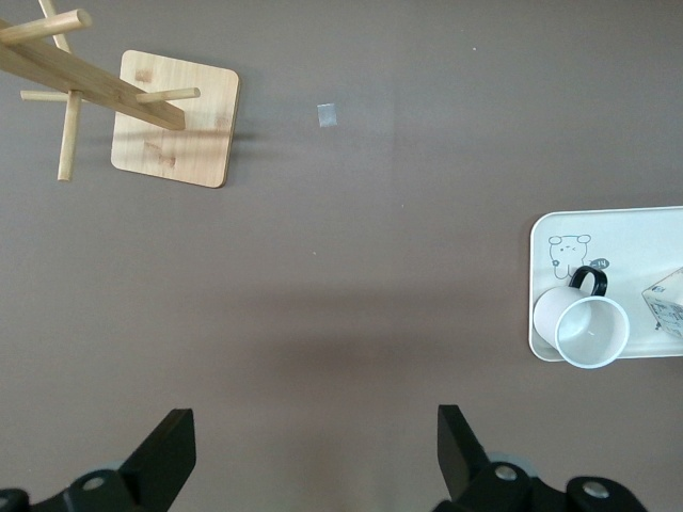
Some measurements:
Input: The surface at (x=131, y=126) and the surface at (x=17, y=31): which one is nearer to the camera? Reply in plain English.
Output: It's the surface at (x=17, y=31).
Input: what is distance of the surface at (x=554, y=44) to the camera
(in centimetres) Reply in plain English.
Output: Approximately 55.0 cm.
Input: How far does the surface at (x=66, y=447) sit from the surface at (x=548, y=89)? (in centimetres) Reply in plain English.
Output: About 89.6 cm.
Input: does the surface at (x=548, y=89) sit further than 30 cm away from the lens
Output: Yes.
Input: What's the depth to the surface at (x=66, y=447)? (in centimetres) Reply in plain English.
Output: Somewhere near 64.8 cm.
